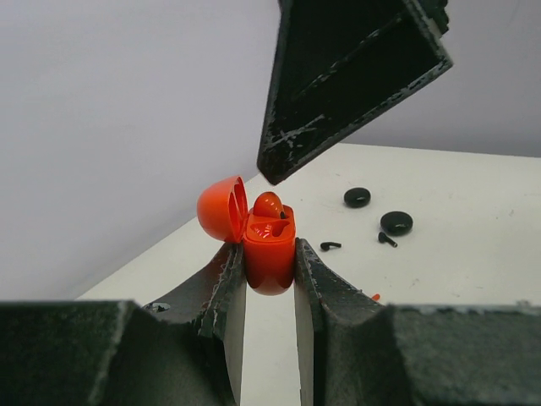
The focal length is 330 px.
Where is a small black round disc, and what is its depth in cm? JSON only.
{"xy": [397, 223], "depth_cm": 51.5}
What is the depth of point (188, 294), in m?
0.084
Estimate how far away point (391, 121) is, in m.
0.815
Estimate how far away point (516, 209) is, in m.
0.505
